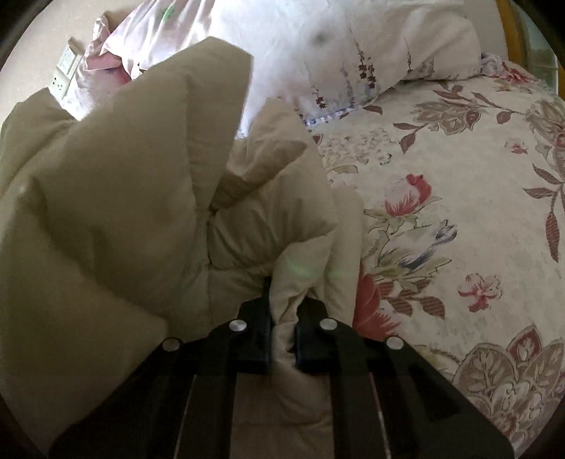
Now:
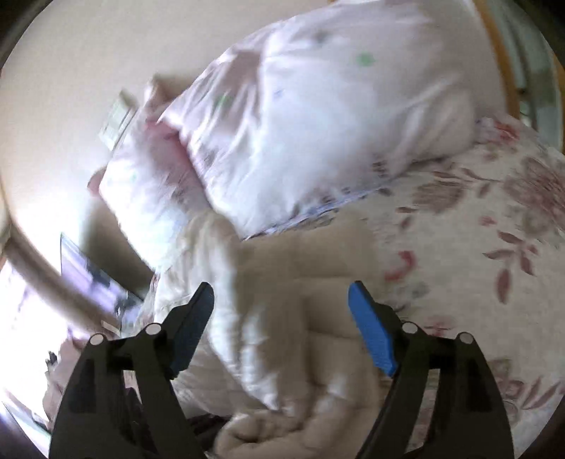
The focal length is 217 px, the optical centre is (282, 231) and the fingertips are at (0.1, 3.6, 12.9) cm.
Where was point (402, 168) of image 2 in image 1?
[396, 82]
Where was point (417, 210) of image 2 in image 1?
[421, 127]
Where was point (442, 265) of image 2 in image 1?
[470, 196]
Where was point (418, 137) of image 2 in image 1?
[419, 42]
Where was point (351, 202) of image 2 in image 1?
[330, 120]
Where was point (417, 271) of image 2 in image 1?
[438, 202]
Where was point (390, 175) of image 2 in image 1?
[381, 87]
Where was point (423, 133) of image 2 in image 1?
[425, 40]
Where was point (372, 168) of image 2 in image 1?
[359, 72]
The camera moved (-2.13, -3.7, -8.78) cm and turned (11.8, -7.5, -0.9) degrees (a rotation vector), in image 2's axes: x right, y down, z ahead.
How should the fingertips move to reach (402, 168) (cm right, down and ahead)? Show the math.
Match in image 1: (396, 82)
Lens distortion: too large to triangulate
Depth by eye ≈ 27.0 cm
Right of the camera ≈ 17.4 cm
Down from the camera ≈ -9.0 cm
Offset = (right, down, depth) − fingertips = (17.4, -9.0, 27.0) − (0.1, 3.6, 12.9) = (17.3, -12.6, 14.1) cm
Between the fingers? no
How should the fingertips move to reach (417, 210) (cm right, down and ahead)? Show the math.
Match in image 1: (421, 127)
Lens distortion: too large to triangulate
Depth by eye ≈ 24.5 cm
Right of the camera ≈ 17.7 cm
Down from the camera ≈ -2.7 cm
Offset = (right, down, depth) − fingertips = (17.7, -2.7, 24.5) − (0.1, 3.6, 12.9) = (17.6, -6.3, 11.6) cm
Between the fingers? no
